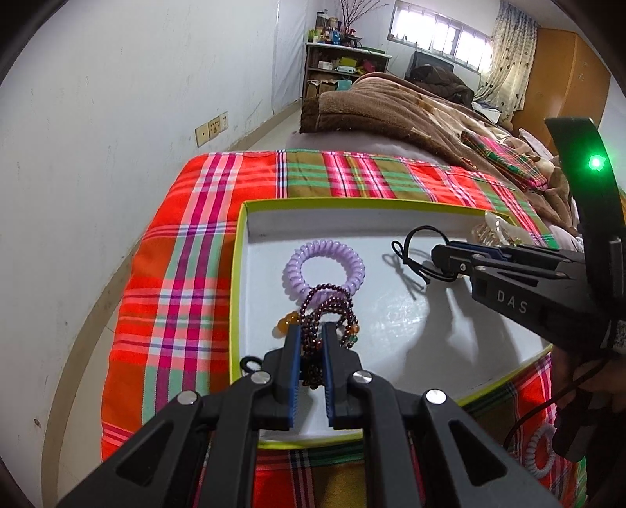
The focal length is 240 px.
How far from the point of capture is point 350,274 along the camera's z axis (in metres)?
0.166

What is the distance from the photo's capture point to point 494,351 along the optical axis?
0.138 metres

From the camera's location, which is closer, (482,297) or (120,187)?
(482,297)

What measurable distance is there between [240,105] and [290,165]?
113.9cm

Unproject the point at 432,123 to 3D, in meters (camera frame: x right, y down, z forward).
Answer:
(0.321, -0.377, 0.483)

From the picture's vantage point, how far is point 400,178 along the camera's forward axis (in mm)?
254

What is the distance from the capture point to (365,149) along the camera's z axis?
363 mm

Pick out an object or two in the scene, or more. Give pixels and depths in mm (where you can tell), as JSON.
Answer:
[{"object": "black elastic hair tie", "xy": [411, 250]}, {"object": "dark beaded bracelet", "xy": [326, 308]}, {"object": "purple coil hair tie", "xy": [324, 268]}, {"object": "brown blanket", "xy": [391, 106], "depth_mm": 402}, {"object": "white coil hair tie", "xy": [542, 455]}, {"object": "white wall", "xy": [98, 117]}]

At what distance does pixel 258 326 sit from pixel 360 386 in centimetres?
8.3

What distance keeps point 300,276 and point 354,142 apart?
1.027 feet

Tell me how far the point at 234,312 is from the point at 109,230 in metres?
0.744

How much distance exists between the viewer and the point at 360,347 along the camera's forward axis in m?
0.139

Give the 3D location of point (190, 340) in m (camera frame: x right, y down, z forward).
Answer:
(-0.073, 0.044, 0.130)

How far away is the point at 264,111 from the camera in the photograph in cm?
129.9

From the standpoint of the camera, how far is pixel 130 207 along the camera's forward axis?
0.615 meters

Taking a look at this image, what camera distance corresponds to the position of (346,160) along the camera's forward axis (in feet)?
0.870

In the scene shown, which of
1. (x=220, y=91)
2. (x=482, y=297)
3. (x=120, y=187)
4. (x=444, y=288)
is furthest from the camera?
(x=220, y=91)

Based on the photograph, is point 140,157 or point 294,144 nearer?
point 294,144
